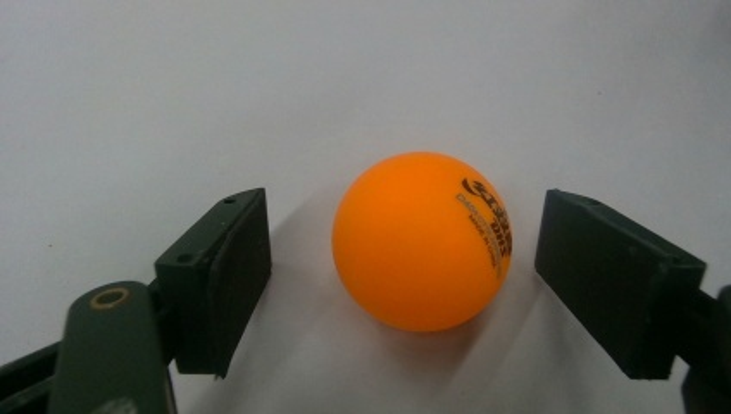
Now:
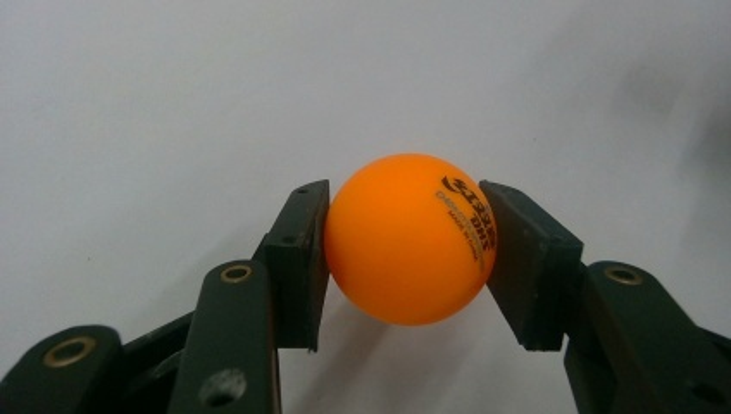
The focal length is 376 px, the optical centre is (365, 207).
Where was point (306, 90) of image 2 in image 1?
[315, 39]
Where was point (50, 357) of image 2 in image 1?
on the gripper
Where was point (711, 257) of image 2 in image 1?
out of view
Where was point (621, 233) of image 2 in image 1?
[721, 215]
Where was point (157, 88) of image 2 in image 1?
[139, 40]
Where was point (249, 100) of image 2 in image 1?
[246, 52]
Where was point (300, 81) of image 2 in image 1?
[309, 28]
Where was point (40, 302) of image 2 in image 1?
out of view
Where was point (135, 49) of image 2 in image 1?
out of view
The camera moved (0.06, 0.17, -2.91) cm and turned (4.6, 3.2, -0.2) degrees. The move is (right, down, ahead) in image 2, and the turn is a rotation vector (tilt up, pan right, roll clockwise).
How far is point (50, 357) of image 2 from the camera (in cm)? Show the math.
In image 1: it moves with the camera, so can't triangulate
Estimated depth ~ 5.3 cm
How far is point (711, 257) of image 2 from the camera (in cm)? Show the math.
In image 1: out of view, so can't triangulate
Estimated depth ~ 14.8 cm
